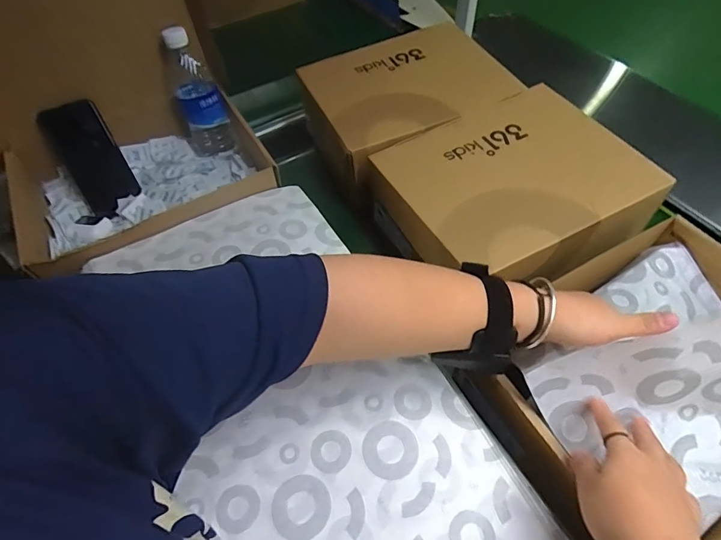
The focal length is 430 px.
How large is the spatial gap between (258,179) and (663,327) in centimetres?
44.5

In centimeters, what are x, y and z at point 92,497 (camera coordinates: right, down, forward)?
(-11.4, 9.7, 18.2)

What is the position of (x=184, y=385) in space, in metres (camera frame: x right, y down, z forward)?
(-0.092, 0.061, 0.225)

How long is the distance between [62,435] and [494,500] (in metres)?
0.320

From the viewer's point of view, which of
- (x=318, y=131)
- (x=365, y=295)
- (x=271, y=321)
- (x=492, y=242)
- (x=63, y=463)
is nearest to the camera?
(x=63, y=463)

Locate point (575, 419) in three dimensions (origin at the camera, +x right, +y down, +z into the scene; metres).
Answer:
(0.193, 0.134, 0.383)

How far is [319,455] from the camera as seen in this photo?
14.78 inches

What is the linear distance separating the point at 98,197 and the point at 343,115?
0.377 m

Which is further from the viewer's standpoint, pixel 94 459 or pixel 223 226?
pixel 223 226

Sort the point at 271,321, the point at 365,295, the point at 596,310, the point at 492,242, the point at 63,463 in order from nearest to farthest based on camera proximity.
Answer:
the point at 63,463, the point at 271,321, the point at 365,295, the point at 596,310, the point at 492,242

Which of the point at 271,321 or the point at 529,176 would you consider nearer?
the point at 271,321

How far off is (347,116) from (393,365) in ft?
1.325

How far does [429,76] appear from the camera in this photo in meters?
0.708

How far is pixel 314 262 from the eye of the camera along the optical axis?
0.303 m

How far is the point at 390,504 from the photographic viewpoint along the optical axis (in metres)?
0.352

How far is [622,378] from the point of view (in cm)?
37.0

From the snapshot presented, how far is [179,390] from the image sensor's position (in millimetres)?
222

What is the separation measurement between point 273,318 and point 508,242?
0.329 metres

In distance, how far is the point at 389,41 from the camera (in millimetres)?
714

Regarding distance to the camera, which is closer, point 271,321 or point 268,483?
point 271,321

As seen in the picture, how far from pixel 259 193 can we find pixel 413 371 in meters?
0.298

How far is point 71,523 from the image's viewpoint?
171 millimetres

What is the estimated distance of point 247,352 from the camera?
26.0 cm
